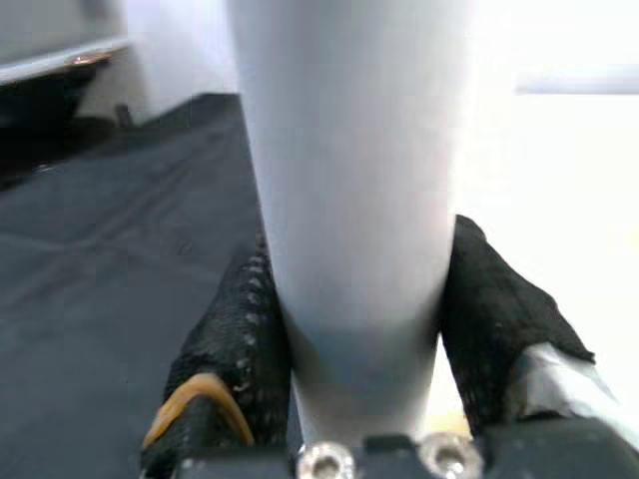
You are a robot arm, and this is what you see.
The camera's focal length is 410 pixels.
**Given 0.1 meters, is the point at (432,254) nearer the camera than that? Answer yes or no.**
yes

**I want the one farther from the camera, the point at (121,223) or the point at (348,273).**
point at (121,223)

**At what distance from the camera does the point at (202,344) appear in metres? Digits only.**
0.060

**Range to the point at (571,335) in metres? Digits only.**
0.059

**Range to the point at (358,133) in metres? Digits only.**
0.053

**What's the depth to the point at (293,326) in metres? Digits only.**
0.072

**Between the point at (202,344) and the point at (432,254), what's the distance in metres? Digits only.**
0.038

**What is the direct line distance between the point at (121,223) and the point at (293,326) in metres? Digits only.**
0.359

